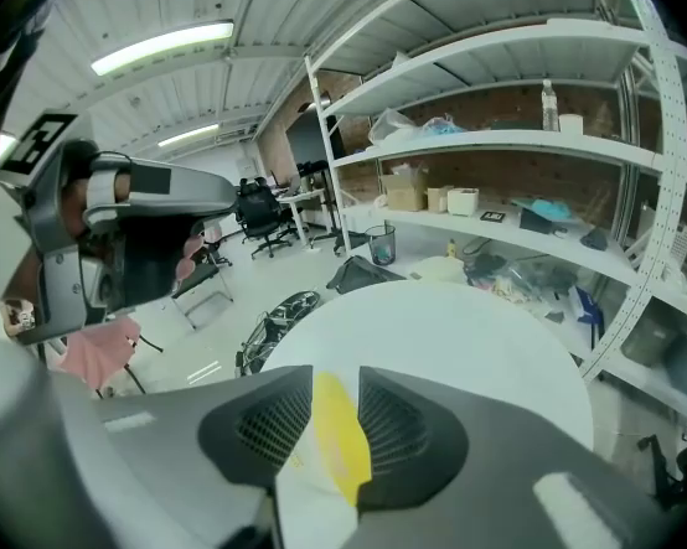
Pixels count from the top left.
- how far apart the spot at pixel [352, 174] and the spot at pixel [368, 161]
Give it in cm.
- approx. 31.4 centimetres
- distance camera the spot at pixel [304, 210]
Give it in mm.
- approx. 3428 millimetres
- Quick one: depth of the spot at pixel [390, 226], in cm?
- approx. 136.6 centimetres
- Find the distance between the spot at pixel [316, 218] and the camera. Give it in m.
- approx. 3.208 metres
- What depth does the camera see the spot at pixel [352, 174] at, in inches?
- approx. 81.2 inches
